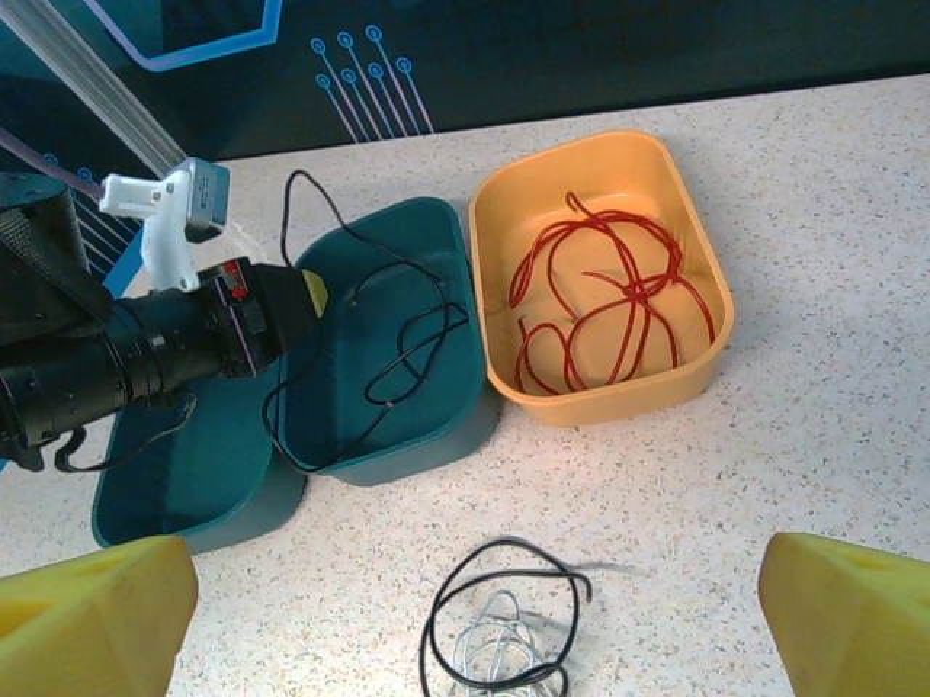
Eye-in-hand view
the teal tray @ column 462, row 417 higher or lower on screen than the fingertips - Higher.
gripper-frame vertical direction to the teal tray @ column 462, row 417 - Down.
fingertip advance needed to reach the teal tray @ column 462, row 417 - 9.6 in.
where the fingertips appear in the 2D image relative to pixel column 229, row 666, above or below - Above.
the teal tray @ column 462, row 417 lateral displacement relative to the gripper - 0.2 in left.
